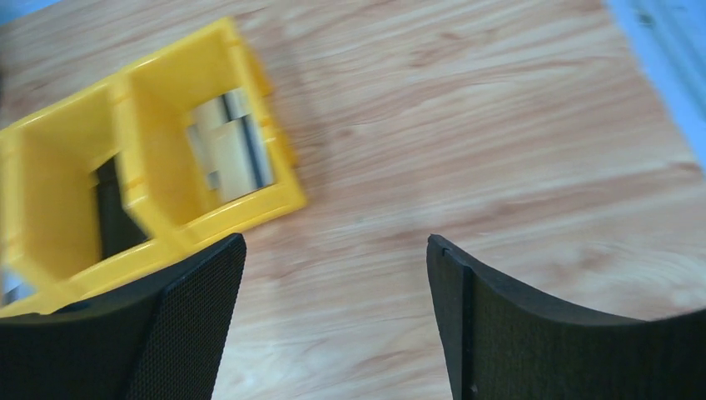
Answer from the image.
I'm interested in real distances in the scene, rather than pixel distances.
Measured point to point, point [304, 283] and point [350, 88] are 0.20 metres apart.
Measured point to point, point [185, 115] and point [339, 202] are 0.20 metres apart.
Measured point to point, point [538, 297] and point [485, 271] are 0.02 metres apart.
How much farther point [355, 360] is than point [485, 271] from the camera: 0.18 metres.
Seen from the camera, point [185, 115] lies at a depth of 0.38 metres.
